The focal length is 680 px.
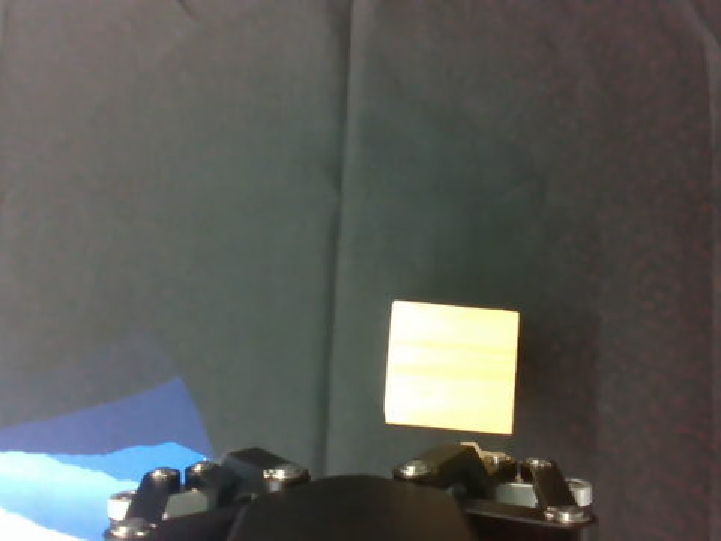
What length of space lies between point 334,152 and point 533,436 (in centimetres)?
19.7

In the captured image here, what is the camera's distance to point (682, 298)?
1.260 ft

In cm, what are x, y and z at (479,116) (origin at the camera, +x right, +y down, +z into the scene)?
(7.0, -9.0, 39.5)

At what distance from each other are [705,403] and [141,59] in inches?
14.90

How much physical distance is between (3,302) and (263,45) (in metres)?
0.212

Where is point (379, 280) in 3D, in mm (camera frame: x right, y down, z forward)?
(11, 6, 389)

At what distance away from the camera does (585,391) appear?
38.1 cm

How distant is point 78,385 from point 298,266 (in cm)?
14.1

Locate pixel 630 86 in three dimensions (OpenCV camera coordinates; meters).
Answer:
(0.157, -0.107, 0.395)

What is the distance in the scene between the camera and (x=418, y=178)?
0.393m

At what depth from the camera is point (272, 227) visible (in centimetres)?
39.3

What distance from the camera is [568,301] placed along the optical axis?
38.5 centimetres

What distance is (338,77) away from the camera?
1.311ft

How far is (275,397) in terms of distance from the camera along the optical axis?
15.18 inches

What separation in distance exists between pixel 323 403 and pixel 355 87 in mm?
184

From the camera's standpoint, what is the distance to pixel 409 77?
39.8cm

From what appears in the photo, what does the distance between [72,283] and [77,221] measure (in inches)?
1.41

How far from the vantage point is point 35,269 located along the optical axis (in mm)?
394
